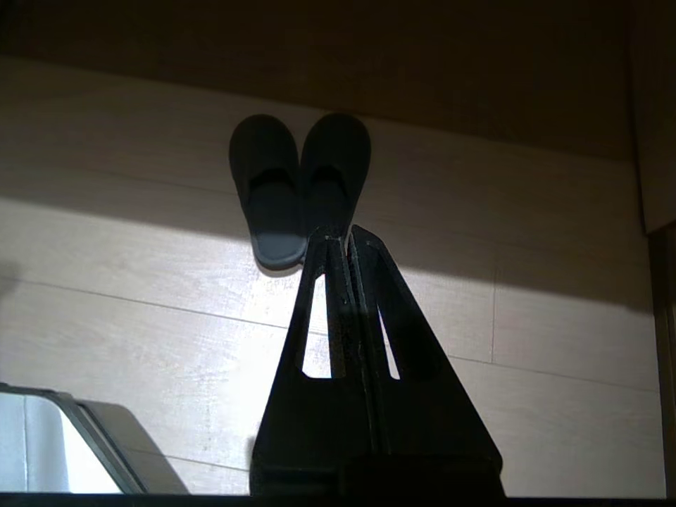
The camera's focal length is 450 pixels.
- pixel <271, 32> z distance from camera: 82.9 cm
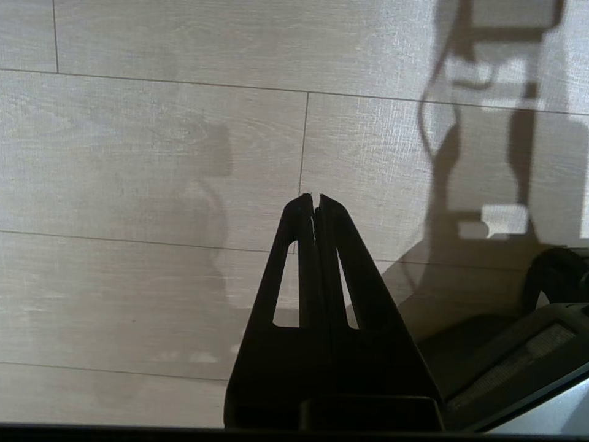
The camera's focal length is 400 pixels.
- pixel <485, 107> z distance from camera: 46.7 cm
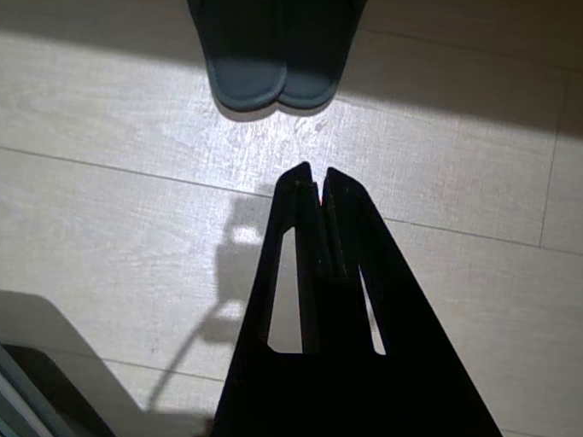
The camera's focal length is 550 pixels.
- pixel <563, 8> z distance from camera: 59.0 cm
